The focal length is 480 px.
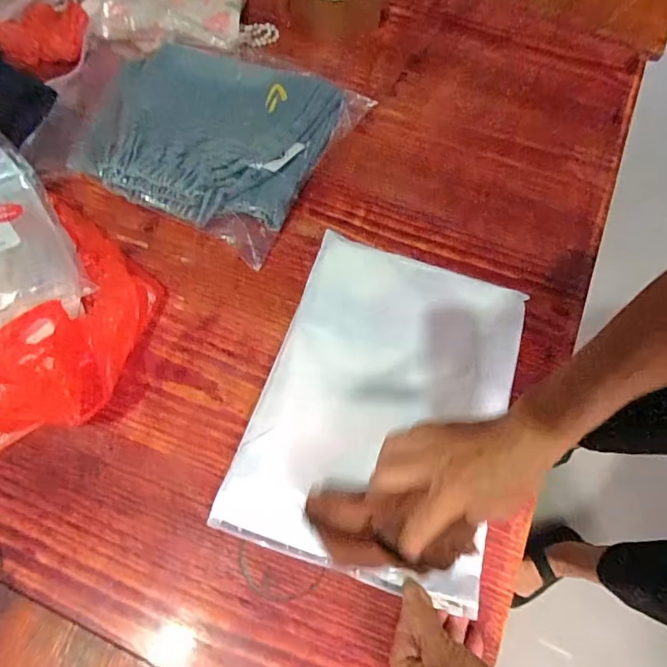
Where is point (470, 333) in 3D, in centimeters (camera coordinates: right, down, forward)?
(13.8, 0.0, 48.0)

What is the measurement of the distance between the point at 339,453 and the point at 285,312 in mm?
157

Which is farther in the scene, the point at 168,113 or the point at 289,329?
the point at 168,113

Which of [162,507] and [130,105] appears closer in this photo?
[162,507]

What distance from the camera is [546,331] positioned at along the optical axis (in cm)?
50.8

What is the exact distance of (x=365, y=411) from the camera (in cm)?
44.8

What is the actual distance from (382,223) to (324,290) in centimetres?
12.5

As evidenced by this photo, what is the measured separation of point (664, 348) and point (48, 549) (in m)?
0.499

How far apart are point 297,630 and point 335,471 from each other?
12.7 cm

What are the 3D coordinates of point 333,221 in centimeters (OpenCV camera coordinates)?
(0.0, -12.9, 54.9)

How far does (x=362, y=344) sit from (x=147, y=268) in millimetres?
246

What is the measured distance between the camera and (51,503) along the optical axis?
1.354ft

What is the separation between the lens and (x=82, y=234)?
50.5 centimetres

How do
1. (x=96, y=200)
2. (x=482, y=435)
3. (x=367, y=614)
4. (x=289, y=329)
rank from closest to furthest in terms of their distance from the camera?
(x=482, y=435)
(x=367, y=614)
(x=289, y=329)
(x=96, y=200)

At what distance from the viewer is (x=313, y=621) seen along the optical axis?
0.388 meters

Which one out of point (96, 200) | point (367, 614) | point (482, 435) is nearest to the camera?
point (482, 435)

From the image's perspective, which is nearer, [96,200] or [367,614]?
[367,614]

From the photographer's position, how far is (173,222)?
1.743 ft

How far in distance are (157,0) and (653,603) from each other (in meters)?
1.040

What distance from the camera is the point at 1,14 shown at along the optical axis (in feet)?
1.936

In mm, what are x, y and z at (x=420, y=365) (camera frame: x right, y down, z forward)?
(86, 32, 468)

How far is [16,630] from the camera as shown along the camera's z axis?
0.376 meters

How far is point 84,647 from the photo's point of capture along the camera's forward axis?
37.2 cm
